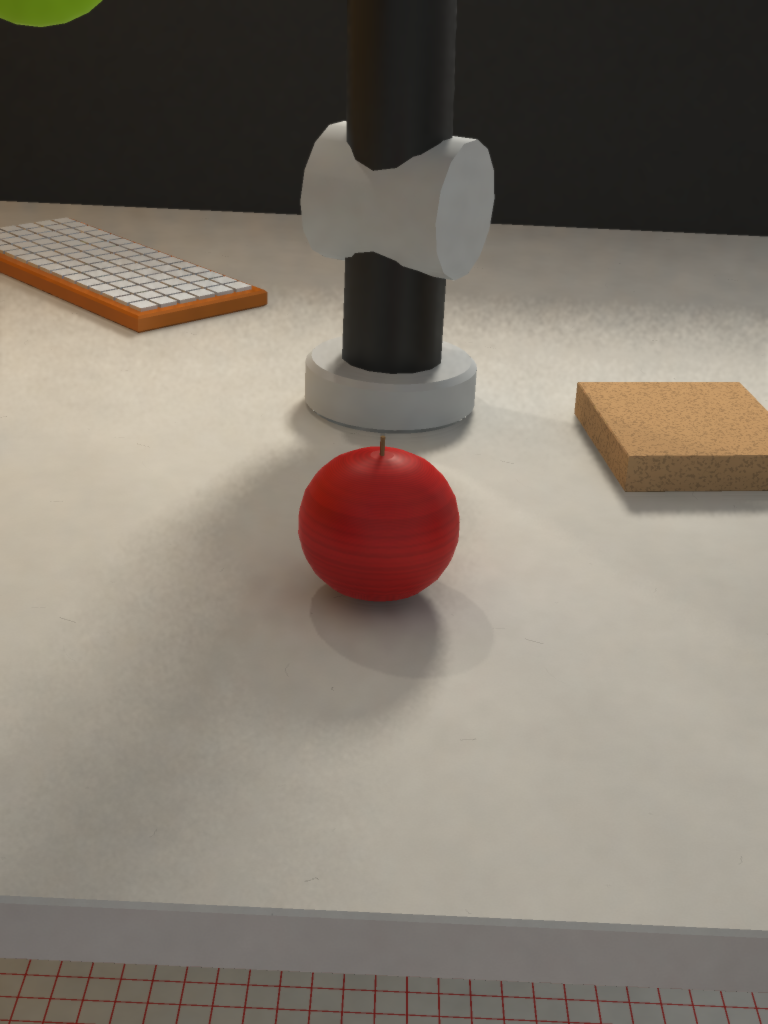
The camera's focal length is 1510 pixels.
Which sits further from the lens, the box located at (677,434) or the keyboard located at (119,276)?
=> the keyboard
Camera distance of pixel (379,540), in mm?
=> ~751 mm
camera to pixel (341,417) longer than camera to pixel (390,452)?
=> yes
